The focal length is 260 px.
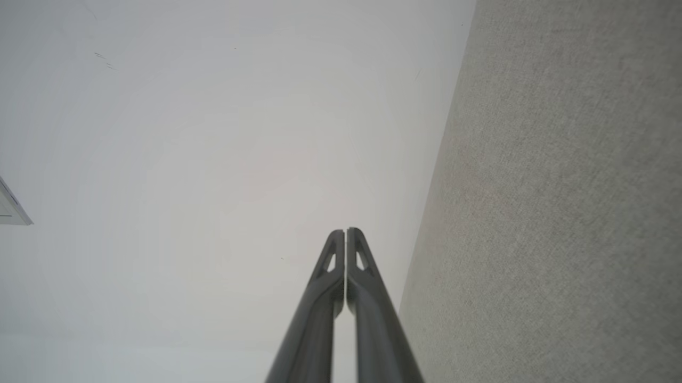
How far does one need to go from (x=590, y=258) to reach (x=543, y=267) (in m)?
0.036

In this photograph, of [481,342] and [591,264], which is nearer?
[591,264]

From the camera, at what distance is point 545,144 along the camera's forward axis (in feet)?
0.590

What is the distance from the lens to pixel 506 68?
0.764 feet

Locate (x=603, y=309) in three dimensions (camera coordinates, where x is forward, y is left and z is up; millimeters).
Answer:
(135, -141, -64)

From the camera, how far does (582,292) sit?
0.148 meters

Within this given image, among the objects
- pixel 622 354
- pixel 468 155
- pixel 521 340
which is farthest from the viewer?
pixel 468 155

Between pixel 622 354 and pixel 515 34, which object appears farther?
pixel 515 34

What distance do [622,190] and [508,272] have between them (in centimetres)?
10.7

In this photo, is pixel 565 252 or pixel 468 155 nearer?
pixel 565 252

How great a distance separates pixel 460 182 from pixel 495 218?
86mm

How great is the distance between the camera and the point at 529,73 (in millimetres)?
200

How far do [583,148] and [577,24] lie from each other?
0.079 metres

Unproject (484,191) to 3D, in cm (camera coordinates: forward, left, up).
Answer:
(25.5, -13.9, -0.1)

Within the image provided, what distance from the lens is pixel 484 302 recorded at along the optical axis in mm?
247

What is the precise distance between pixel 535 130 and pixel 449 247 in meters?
0.183

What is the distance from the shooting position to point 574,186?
0.510 feet

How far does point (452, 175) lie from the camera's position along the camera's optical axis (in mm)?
338

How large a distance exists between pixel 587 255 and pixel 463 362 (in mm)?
206

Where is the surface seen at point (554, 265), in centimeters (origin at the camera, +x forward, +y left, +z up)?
(16.8, -13.9, -4.9)

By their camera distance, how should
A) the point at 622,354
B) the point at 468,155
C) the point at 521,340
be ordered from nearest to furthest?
1. the point at 622,354
2. the point at 521,340
3. the point at 468,155

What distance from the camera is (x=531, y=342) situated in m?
0.186

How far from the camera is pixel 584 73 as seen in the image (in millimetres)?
151
